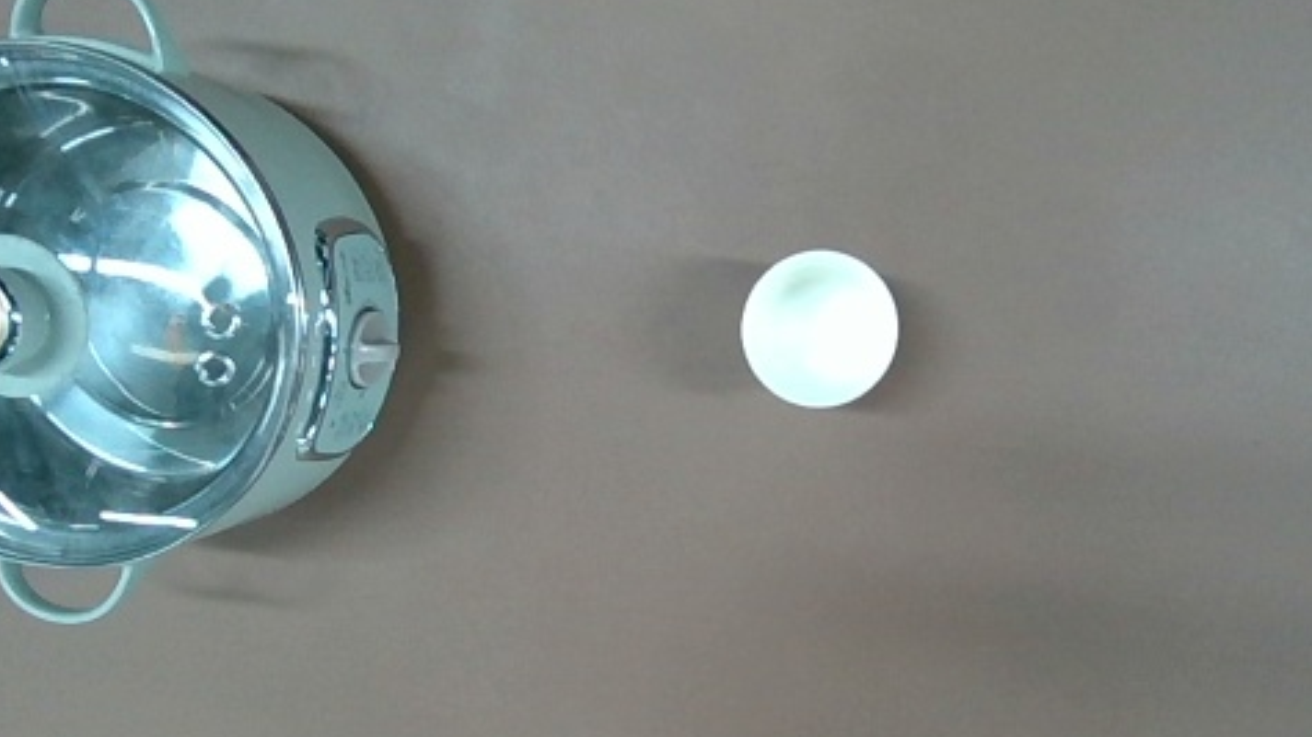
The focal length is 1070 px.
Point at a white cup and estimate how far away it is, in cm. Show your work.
Location: (818, 321)
Edges: (741, 329), (896, 329)
Span in pixels = 896 - 741 = 155 px
Actual span ~ 7.9 cm
Depth = focal length * actual span / span in pixels = 1070 * 7.9 / 155 = 54.5 cm
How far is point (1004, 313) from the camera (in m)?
0.61
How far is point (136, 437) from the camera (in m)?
0.57
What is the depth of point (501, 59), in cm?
59.4
